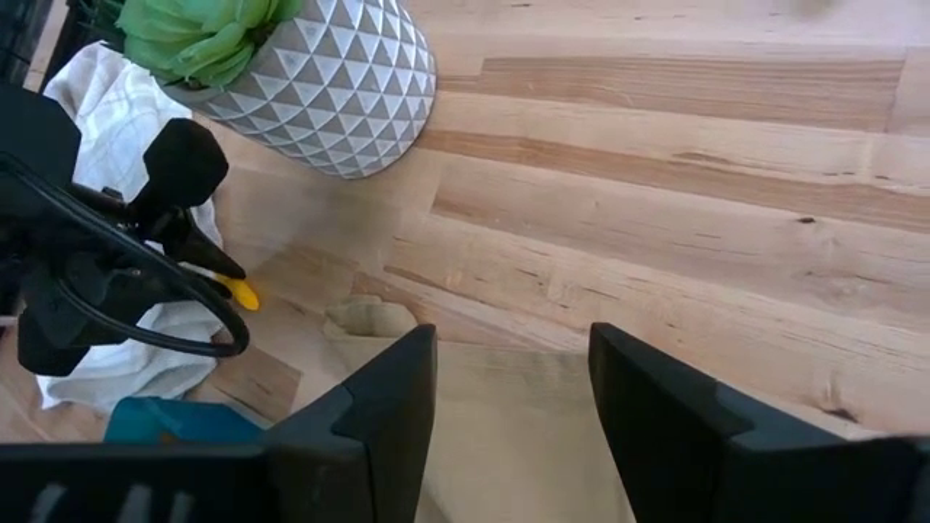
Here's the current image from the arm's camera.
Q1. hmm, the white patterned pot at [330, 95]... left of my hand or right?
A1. left

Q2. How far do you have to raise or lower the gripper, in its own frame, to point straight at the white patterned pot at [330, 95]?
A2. up by 51 millimeters

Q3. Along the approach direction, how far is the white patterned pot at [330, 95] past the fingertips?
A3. 181 millimeters

